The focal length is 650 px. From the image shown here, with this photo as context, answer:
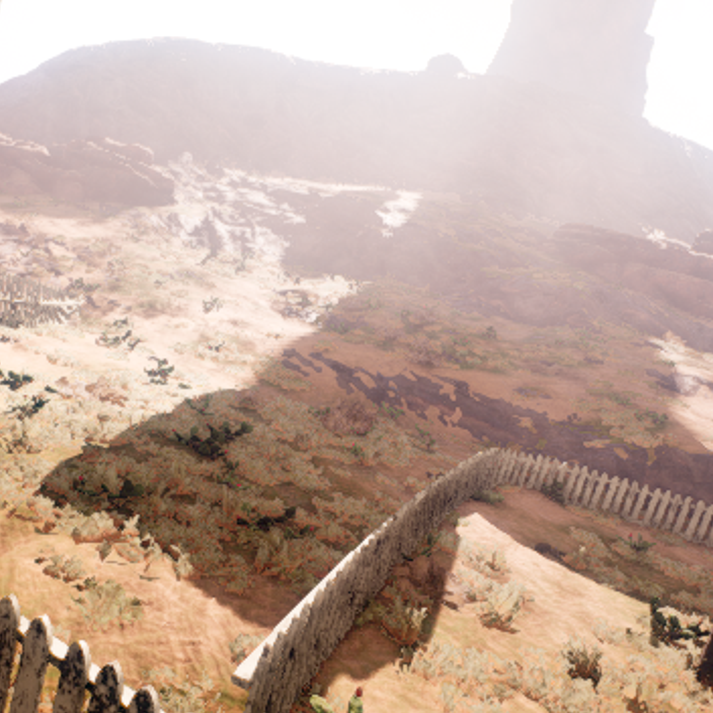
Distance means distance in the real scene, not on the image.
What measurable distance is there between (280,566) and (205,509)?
62.7 inches

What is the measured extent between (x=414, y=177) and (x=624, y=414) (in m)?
44.4

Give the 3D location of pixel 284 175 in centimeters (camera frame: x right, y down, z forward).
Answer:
(-641, -1523, 5730)

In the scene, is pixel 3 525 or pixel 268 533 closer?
pixel 3 525

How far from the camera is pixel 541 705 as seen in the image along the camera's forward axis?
5696mm

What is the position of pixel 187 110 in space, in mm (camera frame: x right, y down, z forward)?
(-15590, -21985, 60565)

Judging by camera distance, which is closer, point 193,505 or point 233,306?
point 193,505

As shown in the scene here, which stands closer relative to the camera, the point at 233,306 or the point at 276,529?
the point at 276,529

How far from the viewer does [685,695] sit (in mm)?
6881

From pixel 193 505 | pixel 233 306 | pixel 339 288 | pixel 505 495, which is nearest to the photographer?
pixel 193 505

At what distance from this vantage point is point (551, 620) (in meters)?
7.90

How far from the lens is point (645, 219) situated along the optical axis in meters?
61.8

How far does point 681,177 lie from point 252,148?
138 feet

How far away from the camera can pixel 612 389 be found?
24917 millimetres

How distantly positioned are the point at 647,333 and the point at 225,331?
22.0 meters

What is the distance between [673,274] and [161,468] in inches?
1562

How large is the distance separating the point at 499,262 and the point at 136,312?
25.5m

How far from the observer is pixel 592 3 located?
259 feet

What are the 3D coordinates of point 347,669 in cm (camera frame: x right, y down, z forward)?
(-9, 272, 536)

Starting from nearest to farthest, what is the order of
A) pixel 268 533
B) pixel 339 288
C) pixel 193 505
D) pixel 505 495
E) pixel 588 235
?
pixel 268 533 → pixel 193 505 → pixel 505 495 → pixel 339 288 → pixel 588 235

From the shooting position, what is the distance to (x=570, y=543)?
39.6 feet

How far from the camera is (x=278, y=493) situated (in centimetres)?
990

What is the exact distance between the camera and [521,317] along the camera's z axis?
122 ft
